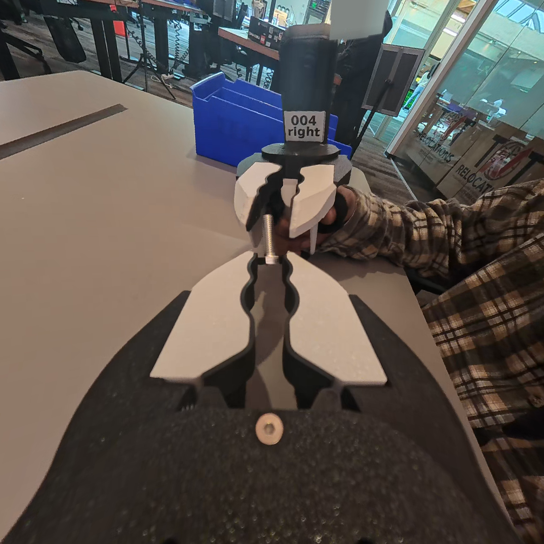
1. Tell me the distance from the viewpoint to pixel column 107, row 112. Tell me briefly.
About 445 mm.
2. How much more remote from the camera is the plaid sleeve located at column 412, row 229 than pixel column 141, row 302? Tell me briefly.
Looks like 128 mm.
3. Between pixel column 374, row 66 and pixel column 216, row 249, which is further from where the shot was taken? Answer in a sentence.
The more distant is pixel column 374, row 66.
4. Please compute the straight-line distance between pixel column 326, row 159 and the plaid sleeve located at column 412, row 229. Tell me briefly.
217 mm or so.
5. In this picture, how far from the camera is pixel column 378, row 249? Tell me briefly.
Maybe 339 mm.
